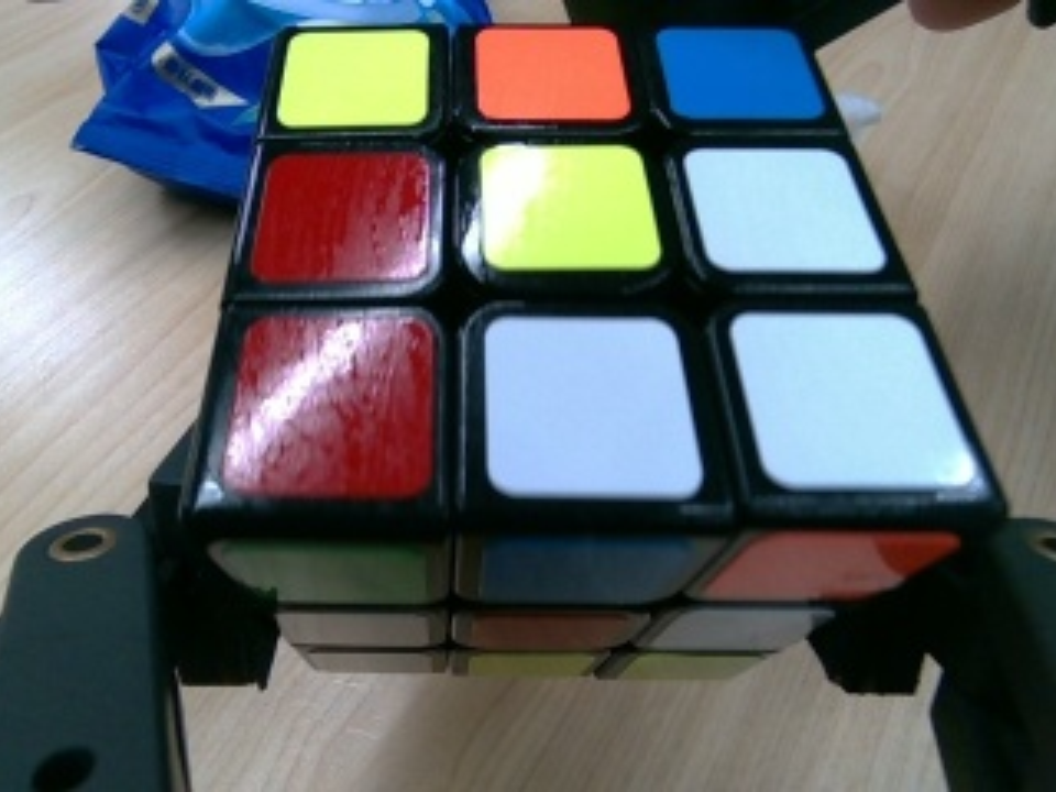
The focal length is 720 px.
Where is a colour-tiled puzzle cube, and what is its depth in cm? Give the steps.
Position in the image: (582, 443)
Opposite edges: (216, 353), (938, 353)
Span in pixels = 938 − 216 = 722 px
Real span ≈ 6.0 cm
Depth = focal length × real span ÷ span in pixels = 720 × 6.0 ÷ 722 = 6.0 cm
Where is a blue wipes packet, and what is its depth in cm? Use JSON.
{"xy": [179, 51], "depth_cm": 23.9}
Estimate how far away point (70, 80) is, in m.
0.313
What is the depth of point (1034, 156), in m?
0.235
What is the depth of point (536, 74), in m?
0.073
